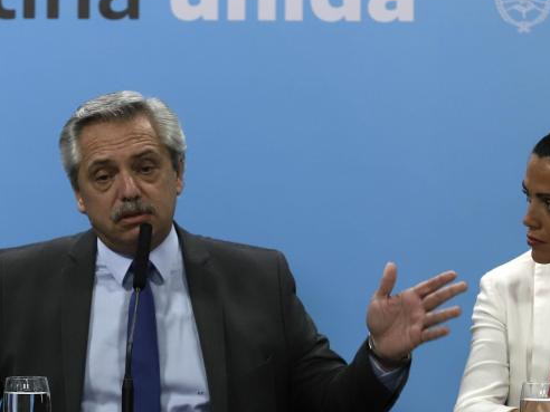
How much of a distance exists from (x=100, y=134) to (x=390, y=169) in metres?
1.64

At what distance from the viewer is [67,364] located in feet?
21.1

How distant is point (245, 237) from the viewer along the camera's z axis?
8016 millimetres

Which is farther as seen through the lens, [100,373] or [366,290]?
[366,290]

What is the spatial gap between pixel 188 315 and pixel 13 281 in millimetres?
423

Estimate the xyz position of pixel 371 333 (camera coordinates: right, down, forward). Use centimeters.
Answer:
(19, 26, 590)

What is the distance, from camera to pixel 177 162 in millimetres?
6672

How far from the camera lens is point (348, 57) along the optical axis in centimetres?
804

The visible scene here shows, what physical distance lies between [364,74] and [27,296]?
1.71m

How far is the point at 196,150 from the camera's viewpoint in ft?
26.3

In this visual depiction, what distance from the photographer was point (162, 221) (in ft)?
21.6

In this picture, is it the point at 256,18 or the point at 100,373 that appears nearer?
the point at 100,373

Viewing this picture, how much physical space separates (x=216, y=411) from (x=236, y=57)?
73.1 inches

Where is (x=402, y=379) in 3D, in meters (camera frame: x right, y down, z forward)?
(0.26, 0.35, 6.00)

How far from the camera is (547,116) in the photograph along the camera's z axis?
7999 millimetres

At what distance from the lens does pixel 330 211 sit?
804 centimetres

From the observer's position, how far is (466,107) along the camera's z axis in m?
8.02

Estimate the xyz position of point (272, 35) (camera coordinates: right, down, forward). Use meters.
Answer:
(-0.01, -0.47, 8.04)

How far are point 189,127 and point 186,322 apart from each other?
1514mm

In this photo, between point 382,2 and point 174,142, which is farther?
point 382,2

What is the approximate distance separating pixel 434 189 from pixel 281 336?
4.84 feet
